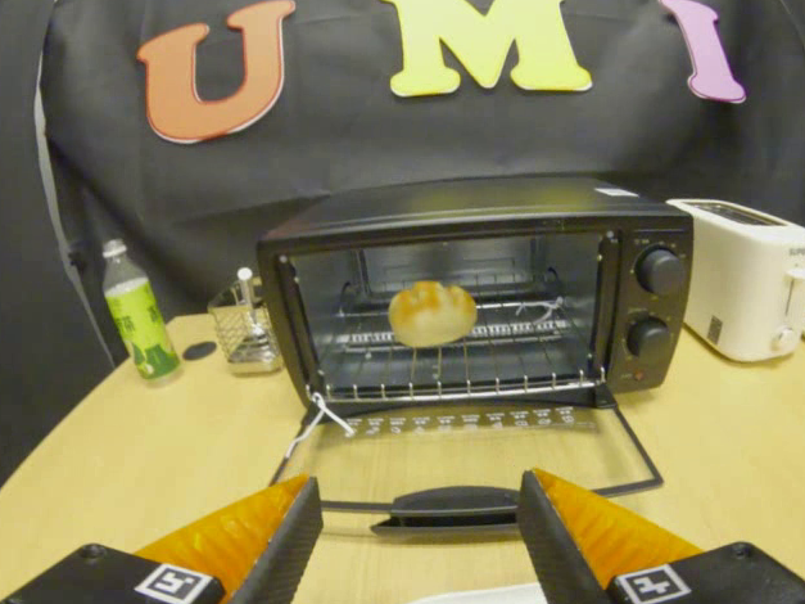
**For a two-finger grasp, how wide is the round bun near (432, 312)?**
Around 0.075 m, I'd say.

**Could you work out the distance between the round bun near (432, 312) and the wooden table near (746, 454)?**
About 0.318 m, straight-line.

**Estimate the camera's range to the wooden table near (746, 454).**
Around 0.251 m.

